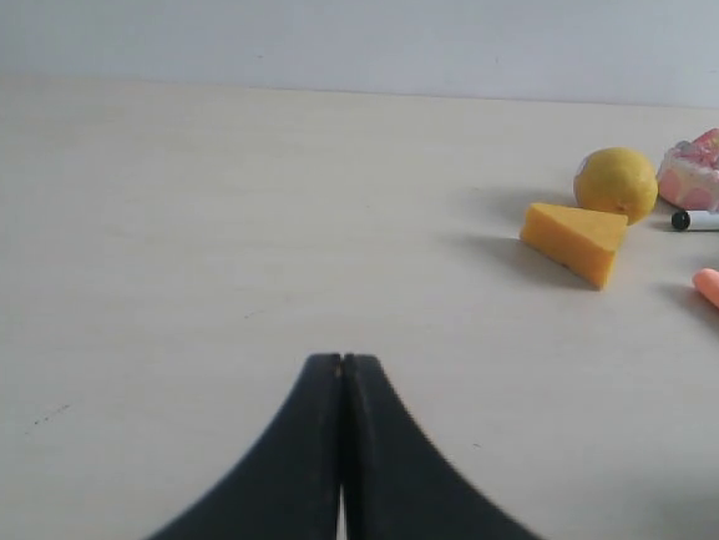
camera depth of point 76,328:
346 millimetres.
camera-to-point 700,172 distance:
485 millimetres.
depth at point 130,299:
368 millimetres.
